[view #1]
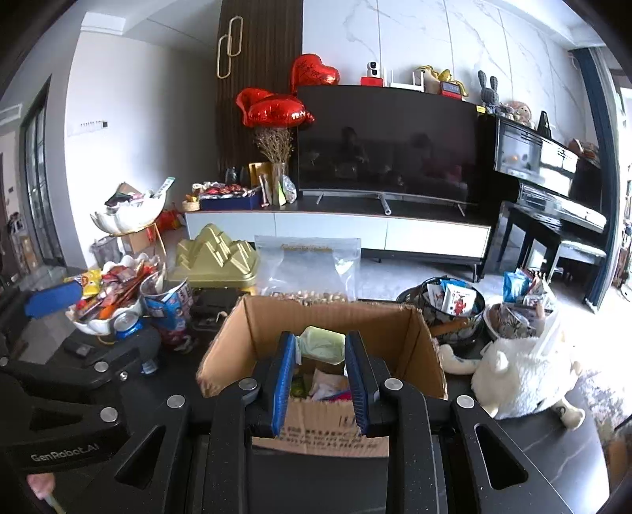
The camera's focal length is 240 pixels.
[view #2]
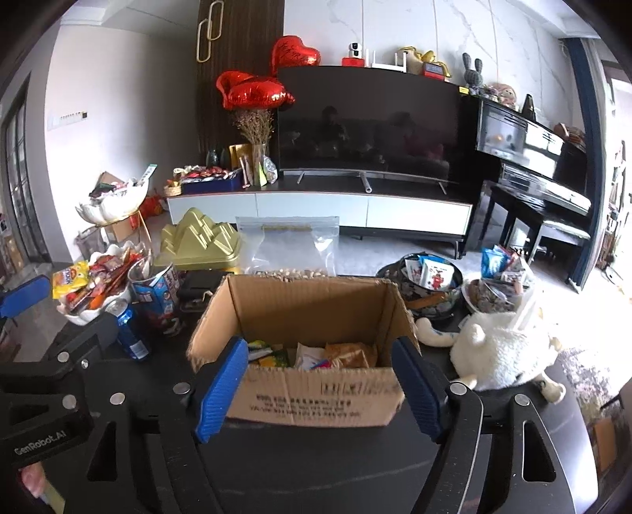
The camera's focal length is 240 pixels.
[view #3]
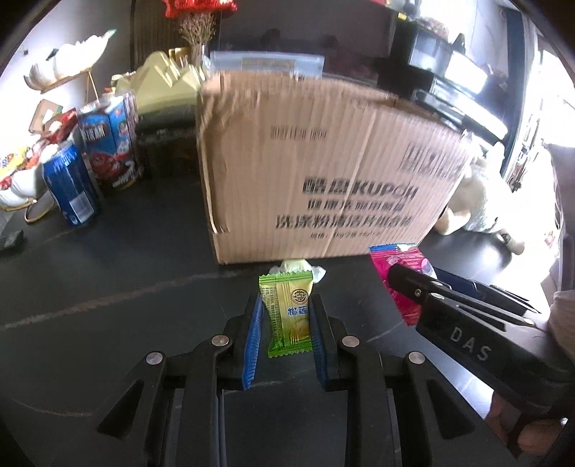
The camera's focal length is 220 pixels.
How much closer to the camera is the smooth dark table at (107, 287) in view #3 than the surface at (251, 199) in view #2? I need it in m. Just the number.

1.16

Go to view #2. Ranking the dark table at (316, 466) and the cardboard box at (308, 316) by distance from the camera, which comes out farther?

cardboard box

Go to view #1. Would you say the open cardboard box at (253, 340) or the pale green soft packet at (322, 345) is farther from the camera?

open cardboard box

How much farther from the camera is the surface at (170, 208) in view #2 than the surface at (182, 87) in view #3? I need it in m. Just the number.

1.10

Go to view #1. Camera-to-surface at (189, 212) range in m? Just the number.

1.40

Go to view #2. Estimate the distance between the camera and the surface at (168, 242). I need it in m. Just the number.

0.45

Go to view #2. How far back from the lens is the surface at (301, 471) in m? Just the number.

0.23

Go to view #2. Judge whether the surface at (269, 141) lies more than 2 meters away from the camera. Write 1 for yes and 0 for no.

0

